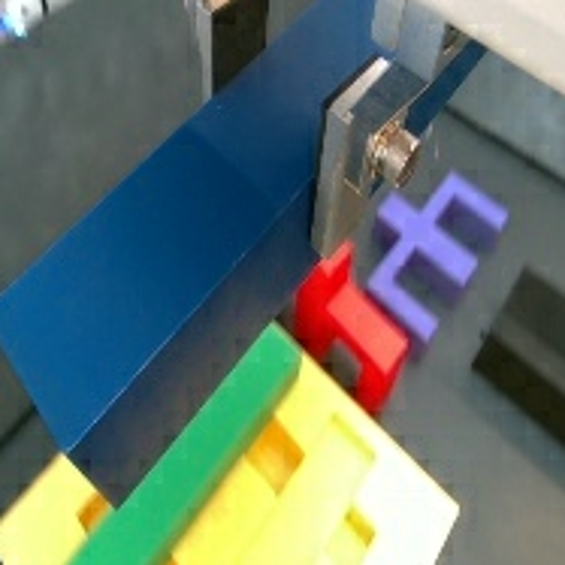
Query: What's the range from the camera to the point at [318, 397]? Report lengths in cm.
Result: 37 cm
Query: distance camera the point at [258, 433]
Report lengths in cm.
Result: 35 cm
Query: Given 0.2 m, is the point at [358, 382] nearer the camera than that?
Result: no
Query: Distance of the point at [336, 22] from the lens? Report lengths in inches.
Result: 7 in
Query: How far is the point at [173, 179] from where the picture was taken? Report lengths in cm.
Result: 14 cm
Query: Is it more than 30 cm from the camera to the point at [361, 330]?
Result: yes
